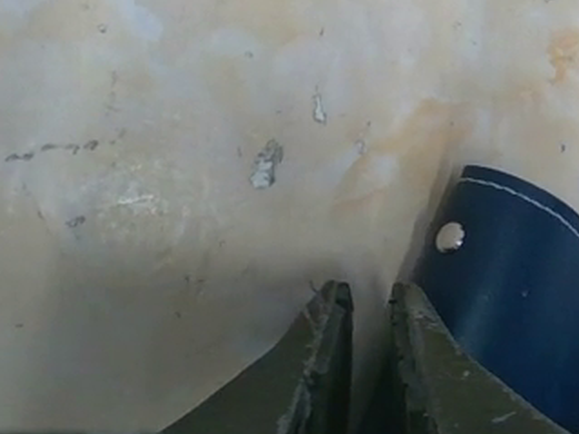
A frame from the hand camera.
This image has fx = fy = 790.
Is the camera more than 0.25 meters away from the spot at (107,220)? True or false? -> False.
